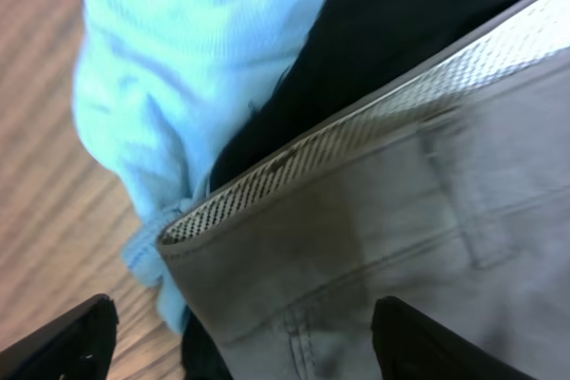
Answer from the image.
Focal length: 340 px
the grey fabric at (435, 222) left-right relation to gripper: right
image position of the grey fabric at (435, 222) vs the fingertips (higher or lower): higher
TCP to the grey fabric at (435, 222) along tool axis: 1.6 cm
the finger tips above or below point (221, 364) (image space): above
